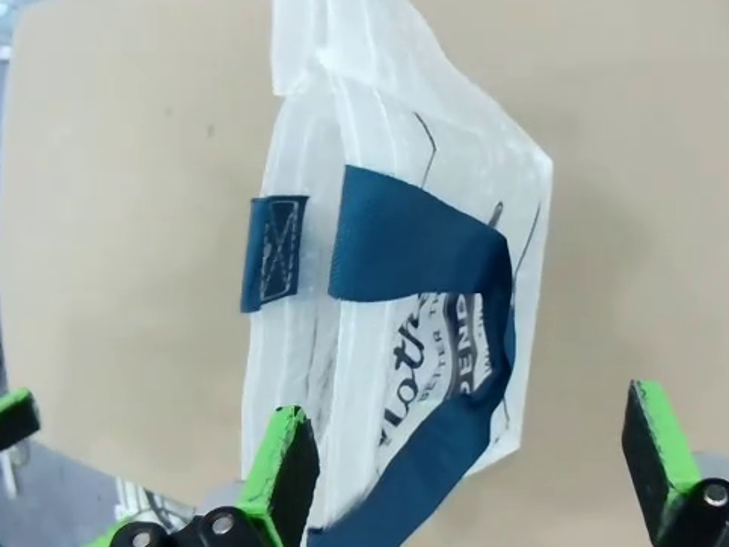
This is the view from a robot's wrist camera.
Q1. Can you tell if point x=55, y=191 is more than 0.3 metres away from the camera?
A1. Yes.

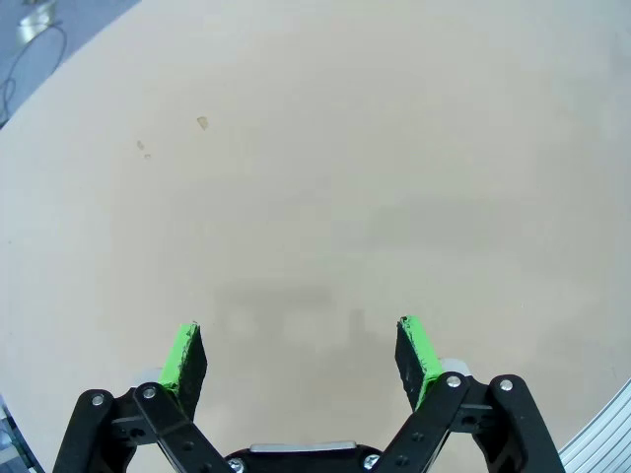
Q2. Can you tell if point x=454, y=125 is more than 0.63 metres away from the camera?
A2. No.

